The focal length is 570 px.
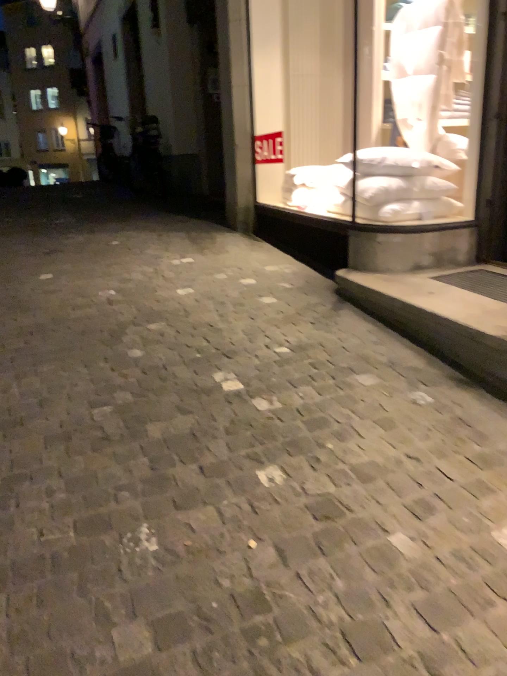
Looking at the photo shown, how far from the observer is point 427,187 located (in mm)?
3641

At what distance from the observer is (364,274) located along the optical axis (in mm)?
3623

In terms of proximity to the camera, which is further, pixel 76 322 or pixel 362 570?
pixel 76 322

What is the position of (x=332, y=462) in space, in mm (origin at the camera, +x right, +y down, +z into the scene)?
(281, 460, 1978)

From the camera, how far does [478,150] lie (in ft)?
11.3

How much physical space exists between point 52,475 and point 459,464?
4.61 ft

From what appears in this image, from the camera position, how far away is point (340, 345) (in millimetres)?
2867

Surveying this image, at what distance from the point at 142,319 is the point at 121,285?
761 millimetres

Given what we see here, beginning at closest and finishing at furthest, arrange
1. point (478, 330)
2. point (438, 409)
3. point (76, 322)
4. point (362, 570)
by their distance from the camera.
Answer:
point (362, 570)
point (438, 409)
point (478, 330)
point (76, 322)

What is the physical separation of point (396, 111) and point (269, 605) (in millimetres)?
3918

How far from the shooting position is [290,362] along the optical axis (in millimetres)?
2719

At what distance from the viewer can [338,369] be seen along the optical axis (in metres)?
2.62

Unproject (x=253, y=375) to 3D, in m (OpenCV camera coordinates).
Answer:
(0.01, 0.20, 2.61)

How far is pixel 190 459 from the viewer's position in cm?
203

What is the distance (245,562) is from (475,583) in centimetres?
61

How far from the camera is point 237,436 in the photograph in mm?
2158

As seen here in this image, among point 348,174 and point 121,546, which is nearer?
point 121,546

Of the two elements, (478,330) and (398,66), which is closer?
(478,330)

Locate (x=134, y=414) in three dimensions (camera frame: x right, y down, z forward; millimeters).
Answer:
(-483, 345, 2318)

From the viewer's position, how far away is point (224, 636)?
1.36 m

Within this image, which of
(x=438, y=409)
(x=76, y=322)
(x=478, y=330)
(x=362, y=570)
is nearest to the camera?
(x=362, y=570)

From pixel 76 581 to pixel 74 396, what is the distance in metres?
1.07

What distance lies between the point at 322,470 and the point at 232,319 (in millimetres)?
1488
